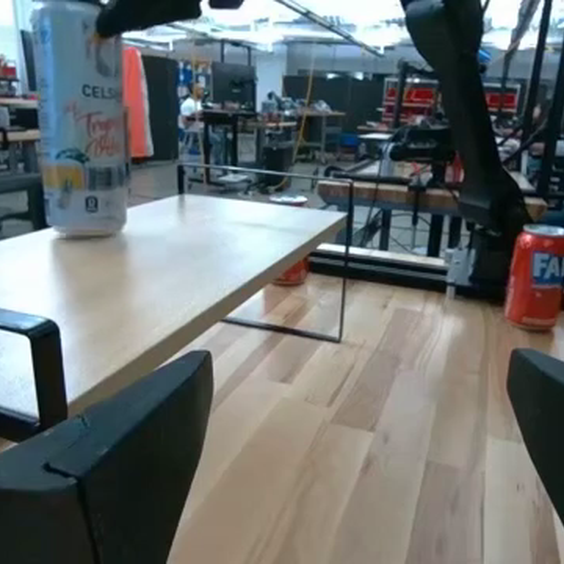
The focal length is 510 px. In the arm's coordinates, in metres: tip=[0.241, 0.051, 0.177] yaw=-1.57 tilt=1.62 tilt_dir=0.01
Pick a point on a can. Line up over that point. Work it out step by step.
Can: pixel (83, 122)
Going straight down, the gripper lands: below the image
Gap right in the image ≈ -0.171 m
Gap up in the image ≈ 0.250 m
Image right, in the arm's axes = (cos(yaw), sin(yaw)) = (cos(-1.57), sin(-1.57)) = (0.001, -1.000)
Image up, in the arm's axes = (-sin(yaw), cos(yaw)) = (1.000, 0.001)
Move = gap right * image right + gap up * image up = -0.171 * (0.001, -1.000) + 0.250 * (1.000, 0.001) = (0.250, 0.171) m
Target = tip + move = (0.241, 0.051) + (0.250, 0.171) = (0.491, 0.222) m
Length of the move = sqrt(0.250^2 + 0.171^2) = 0.303 m
Lined up to begin with (within 0.02 m)? 0.303 >= 0.02, so no
